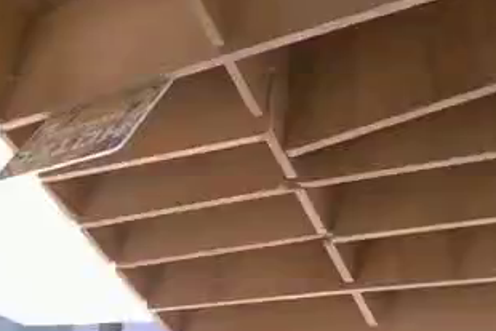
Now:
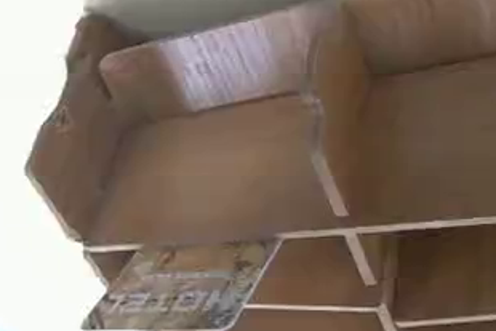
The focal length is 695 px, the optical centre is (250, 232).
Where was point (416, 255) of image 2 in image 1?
[301, 89]
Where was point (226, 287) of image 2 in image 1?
[120, 121]
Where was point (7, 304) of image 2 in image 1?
out of view
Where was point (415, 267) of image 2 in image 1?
[299, 100]
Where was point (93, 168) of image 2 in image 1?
[1, 52]
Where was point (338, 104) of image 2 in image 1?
out of view
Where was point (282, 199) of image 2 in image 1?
[169, 44]
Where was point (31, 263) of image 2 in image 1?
out of view
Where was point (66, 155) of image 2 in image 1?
out of view
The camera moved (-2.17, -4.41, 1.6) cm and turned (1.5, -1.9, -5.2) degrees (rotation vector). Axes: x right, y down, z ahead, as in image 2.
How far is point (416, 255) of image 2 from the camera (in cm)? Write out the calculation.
In image 1: (301, 89)
Lens distortion: small
Without the rotation = (301, 89) rotated by (-1.5, 1.9, 5.2) degrees = (336, 114)
Disparity in y = 114 - 255 = -141 px
Pixels from centre = 114 - 232 = -118 px
Depth = (focal length * move down - pixels from centre * move ahead) / disparity = (695 * (-4.41) - (-118) * 1.6) / (-141) = (-3064.95 - (-188.8)) / (-141) = -2876.15 / (-141) = 20.4 cm
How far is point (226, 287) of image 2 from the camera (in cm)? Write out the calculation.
In image 1: (120, 121)
Lens distortion: small
Without the rotation = (120, 121) rotated by (-1.5, 1.9, 5.2) degrees = (154, 130)
Disparity in y = 130 - 287 = -157 px
Pixels from centre = 130 - 232 = -102 px
Depth = (focal length * move down - pixels from centre * move ahead) / disparity = (695 * (-4.41) - (-102) * 1.6) / (-157) = (-3064.95 - (-163.2)) / (-157) = -2901.75 / (-157) = 18.5 cm
